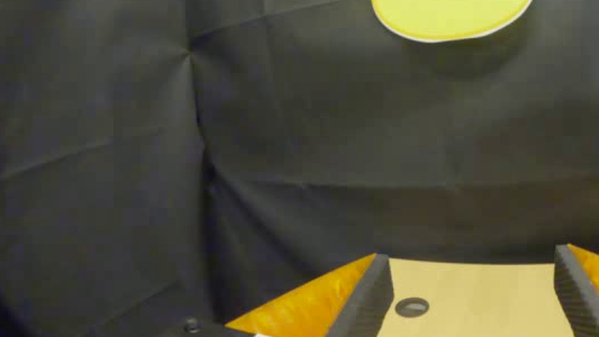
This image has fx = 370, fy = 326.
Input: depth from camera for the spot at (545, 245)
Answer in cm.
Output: 57.0
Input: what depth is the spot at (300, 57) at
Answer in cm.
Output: 71.0
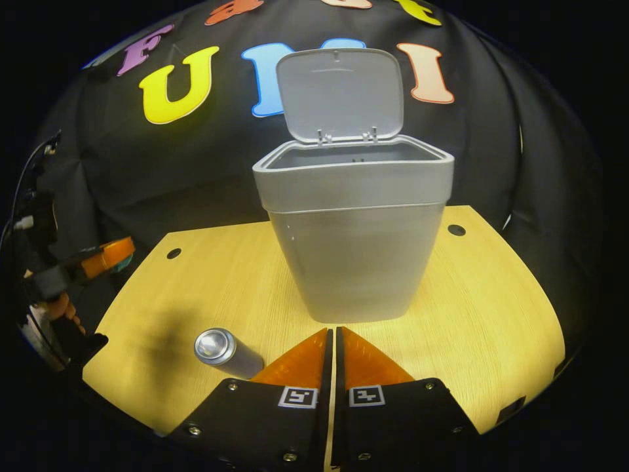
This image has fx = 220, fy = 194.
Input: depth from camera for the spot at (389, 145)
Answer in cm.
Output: 29.7
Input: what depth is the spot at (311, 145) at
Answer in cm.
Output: 31.1
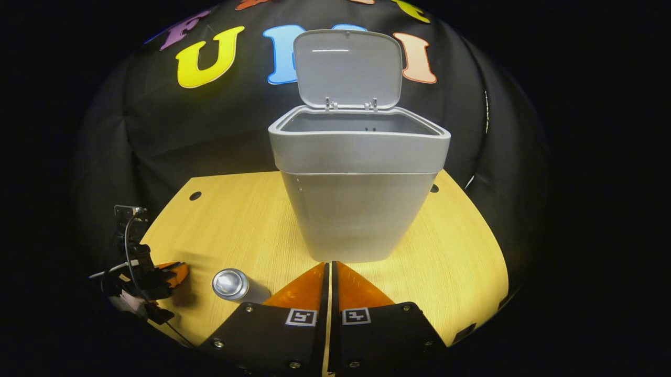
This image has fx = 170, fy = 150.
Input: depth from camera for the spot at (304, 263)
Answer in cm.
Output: 31.1
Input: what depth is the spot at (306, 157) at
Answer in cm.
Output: 14.0
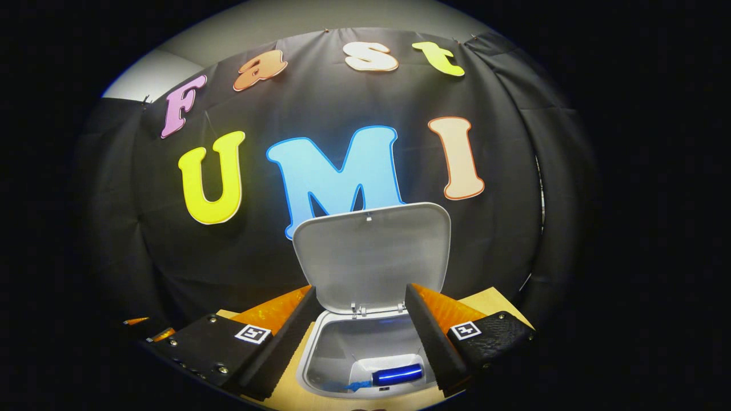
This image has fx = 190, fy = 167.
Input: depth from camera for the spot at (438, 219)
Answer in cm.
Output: 19.5
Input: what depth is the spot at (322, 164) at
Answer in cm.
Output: 45.2
